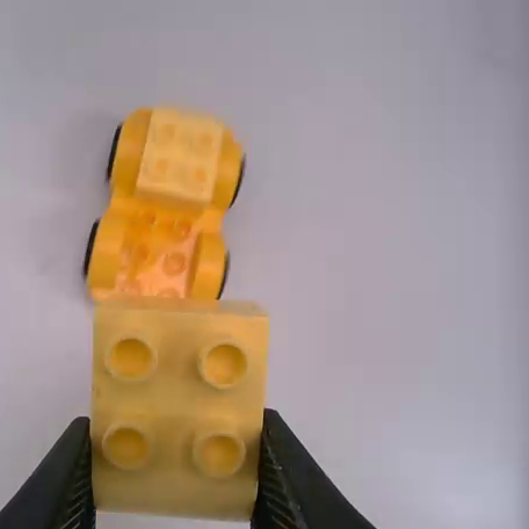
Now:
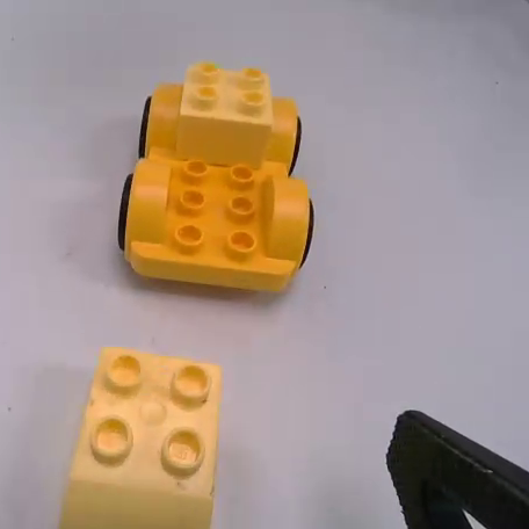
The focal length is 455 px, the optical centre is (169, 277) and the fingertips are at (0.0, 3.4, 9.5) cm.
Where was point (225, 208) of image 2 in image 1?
[164, 261]
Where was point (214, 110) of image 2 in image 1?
[165, 183]
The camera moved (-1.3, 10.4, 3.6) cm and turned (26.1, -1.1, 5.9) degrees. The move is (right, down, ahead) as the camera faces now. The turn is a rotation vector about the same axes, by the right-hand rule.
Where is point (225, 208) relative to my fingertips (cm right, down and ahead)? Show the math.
Match in image 1: (164, 261)
Lens distortion: small
With the camera's turn undone = (164, 261) rotated by (-26.1, 1.1, -5.9) degrees = (183, 480)
Disparity in y = 480 - 208 = 272 px
Pixels from centre = 480 - 277 = 203 px
Depth = (focal length * move down - pixels from centre * move ahead) / disparity = (455 * 10.4 - 203 * 3.6) / 272 = (4732 - 730.8) / 272 = 4001.2 / 272 = 14.7 cm
Right of the camera = (x - centre x) * depth / focal length = (225 - 169) * 14.7 / 455 = 1.8 cm
Down from the camera = (y - centre y) * depth / focal length = (208 - 277) * 14.7 / 455 = -2.2 cm
From the fingertips = (right, down, depth) - fingertips = (1.8, -2.2, 14.7) - (0.0, 3.4, 9.5) = (1.8, -5.6, 5.2) cm
Between the fingers? no
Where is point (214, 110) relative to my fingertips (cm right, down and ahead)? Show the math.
Match in image 1: (165, 183)
Lens distortion: small
With the camera's turn undone = (165, 183) rotated by (-26.1, 1.1, -5.9) degrees = (175, 394)
Disparity in y = 394 - 110 = 284 px
Pixels from centre = 394 - 277 = 117 px
Depth = (focal length * move down - pixels from centre * move ahead) / disparity = (455 * 10.4 - 117 * 3.6) / 284 = (4732 - 421.2) / 284 = 4310.8 / 284 = 15.2 cm
Right of the camera = (x - centre x) * depth / focal length = (214 - 169) * 15.2 / 455 = 1.5 cm
Down from the camera = (y - centre y) * depth / focal length = (110 - 277) * 15.2 / 455 = -5.6 cm
From the fingertips = (right, down, depth) - fingertips = (1.5, -5.6, 15.2) - (0.0, 3.4, 9.5) = (1.5, -9.0, 5.7) cm
Between the fingers? no
